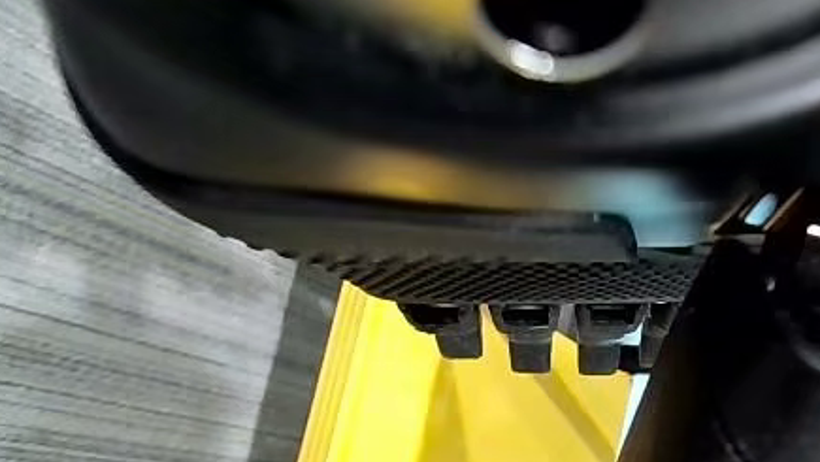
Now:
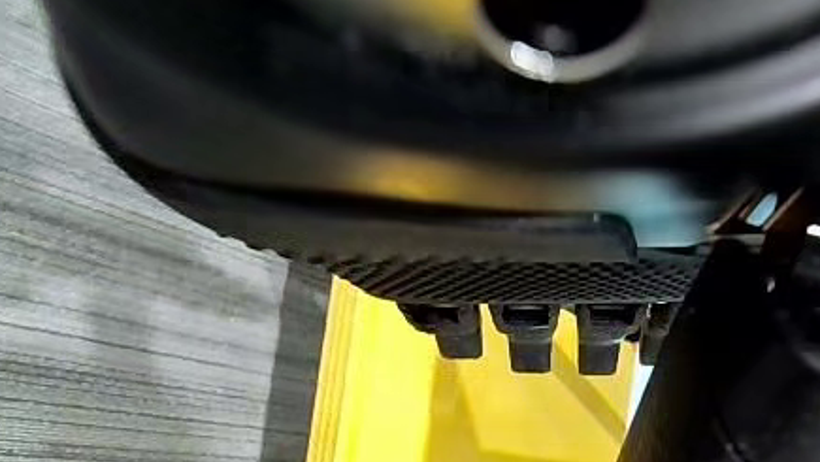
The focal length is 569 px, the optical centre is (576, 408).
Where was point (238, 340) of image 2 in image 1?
[238, 340]
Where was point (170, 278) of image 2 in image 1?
[175, 273]
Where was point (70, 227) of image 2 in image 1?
[81, 215]
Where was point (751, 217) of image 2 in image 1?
on the gripper
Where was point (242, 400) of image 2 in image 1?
[235, 400]
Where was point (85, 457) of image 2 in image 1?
[71, 446]
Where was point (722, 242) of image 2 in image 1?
on the gripper
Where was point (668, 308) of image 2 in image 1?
on the gripper
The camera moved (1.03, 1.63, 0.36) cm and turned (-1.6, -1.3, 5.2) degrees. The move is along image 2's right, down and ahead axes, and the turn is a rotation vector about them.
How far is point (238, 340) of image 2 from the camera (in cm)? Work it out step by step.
Match in image 1: (238, 340)
Lens distortion: small
With the camera's turn undone = (238, 340) rotated by (1.6, 1.3, -5.2) degrees = (249, 355)
Shift in y = 355 - 340 = 15 px
Pixels from centre = 355 - 408 = -53 px
Depth = (focal length * move down - pixels from centre * move ahead) / shift = (569 * 1.63 - (-53) * 0.36) / 15 = (927.47 - (-19.08)) / 15 = 946.55 / 15 = 63.1 cm
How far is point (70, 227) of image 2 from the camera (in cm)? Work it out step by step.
Match in image 1: (81, 215)
Lens distortion: small
With the camera's turn undone = (81, 215) rotated by (1.6, 1.3, -5.2) degrees = (83, 246)
Shift in y = 246 - 227 = 19 px
Pixels from centre = 246 - 408 = -162 px
Depth = (focal length * move down - pixels from centre * move ahead) / shift = (569 * 1.63 - (-162) * 0.36) / 19 = (927.47 - (-58.32)) / 19 = 985.79 / 19 = 51.9 cm
